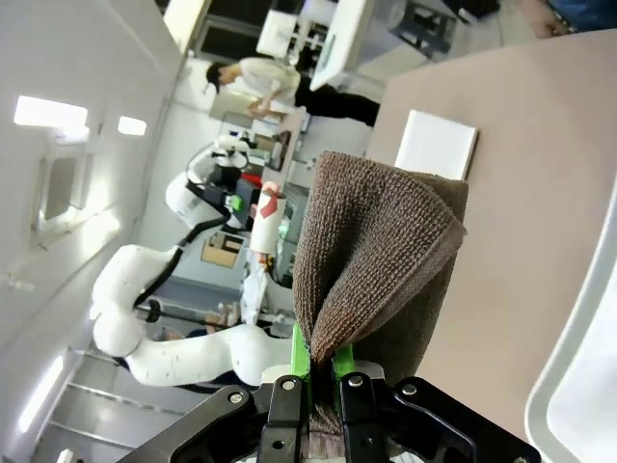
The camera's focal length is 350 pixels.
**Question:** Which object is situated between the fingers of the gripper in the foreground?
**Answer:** A brown towel

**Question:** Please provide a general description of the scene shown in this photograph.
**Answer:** A black gripper with green fingertips holds a brown towel near a light brown table surface. White robotic arm segments are visible on the left, and the view is turned on its side. In the background, a person wearing a dark cap and a light top stands in a cluttered indoor workspace.

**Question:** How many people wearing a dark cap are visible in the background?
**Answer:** One

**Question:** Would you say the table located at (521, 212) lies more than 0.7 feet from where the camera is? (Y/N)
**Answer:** Y.

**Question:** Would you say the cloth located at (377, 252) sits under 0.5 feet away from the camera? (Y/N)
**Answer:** Y.

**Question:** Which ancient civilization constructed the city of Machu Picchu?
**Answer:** Machu Picchu was constructed by the Inca civilization in the fifteenth century.

